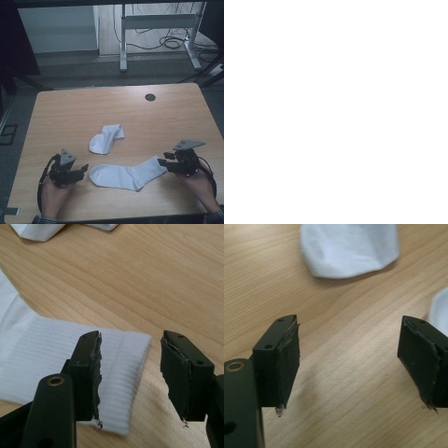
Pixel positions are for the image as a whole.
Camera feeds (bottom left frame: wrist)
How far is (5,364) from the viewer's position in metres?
0.161

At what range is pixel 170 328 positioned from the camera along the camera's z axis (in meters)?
0.159

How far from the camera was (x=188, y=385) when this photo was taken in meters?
0.073

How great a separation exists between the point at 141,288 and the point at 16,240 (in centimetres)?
17.2

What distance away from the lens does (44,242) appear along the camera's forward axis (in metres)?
0.236

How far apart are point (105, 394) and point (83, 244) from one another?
0.168m

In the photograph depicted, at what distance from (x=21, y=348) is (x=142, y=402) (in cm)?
10.5

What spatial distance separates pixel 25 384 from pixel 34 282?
0.106 meters

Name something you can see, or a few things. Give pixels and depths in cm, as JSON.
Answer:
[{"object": "flat sock", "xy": [8, 345], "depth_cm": 16.9}, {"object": "bench", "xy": [219, 284], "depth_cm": 17.6}]

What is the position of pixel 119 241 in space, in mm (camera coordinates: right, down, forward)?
(8, -104, 221)

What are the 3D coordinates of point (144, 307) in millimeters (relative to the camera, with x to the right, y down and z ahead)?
(27, -24, 172)

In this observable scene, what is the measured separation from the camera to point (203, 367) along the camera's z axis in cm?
7.1

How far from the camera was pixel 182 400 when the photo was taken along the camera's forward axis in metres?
0.078

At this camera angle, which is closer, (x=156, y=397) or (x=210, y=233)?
(x=156, y=397)

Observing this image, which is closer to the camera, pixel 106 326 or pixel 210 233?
pixel 106 326

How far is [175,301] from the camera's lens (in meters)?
0.172

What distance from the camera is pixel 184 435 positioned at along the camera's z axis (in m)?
0.122

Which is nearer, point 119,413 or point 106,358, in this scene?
point 119,413
